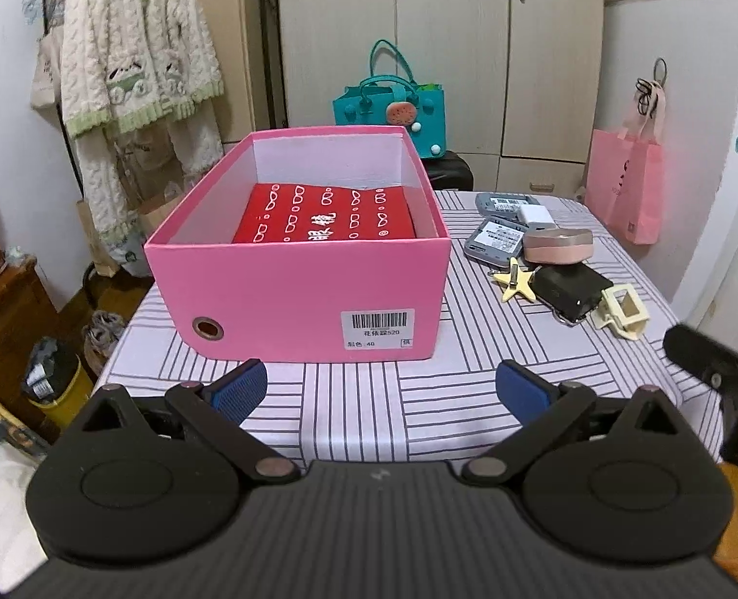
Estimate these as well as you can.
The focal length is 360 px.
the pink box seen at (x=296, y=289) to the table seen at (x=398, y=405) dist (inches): 4.2
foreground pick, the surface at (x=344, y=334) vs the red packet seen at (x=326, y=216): surface at (x=344, y=334)
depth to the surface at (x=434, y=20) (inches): 32.8
